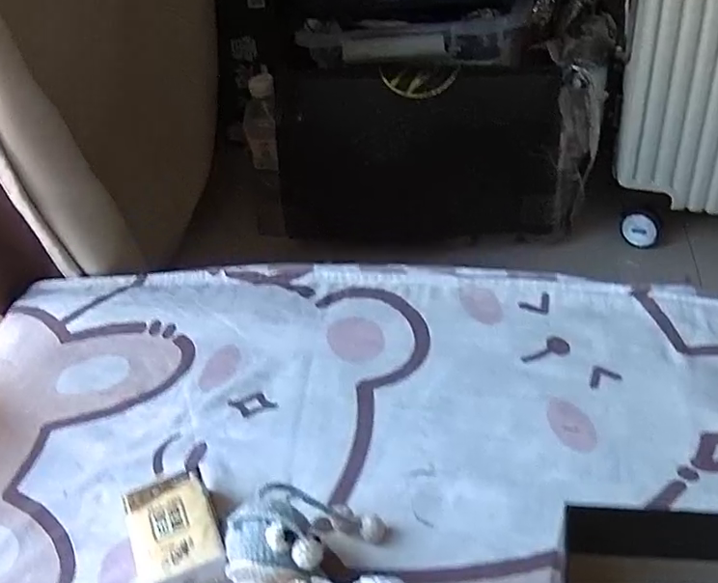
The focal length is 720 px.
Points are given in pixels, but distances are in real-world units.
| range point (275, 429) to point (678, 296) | 13 in |
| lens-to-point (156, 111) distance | 32 in |
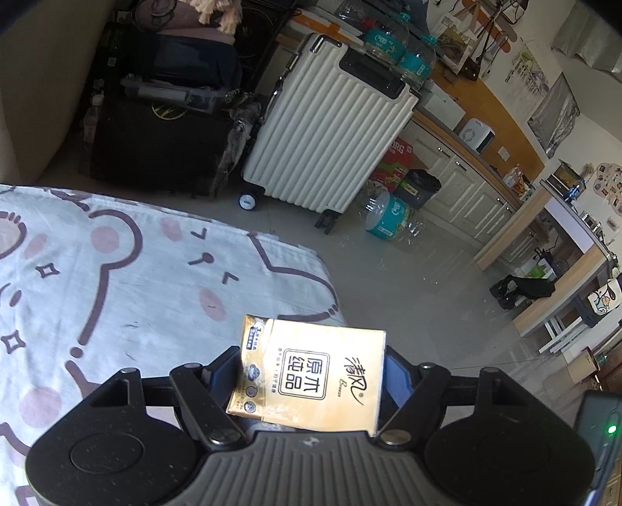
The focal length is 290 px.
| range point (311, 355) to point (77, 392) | 9 in |
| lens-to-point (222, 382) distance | 4 in |
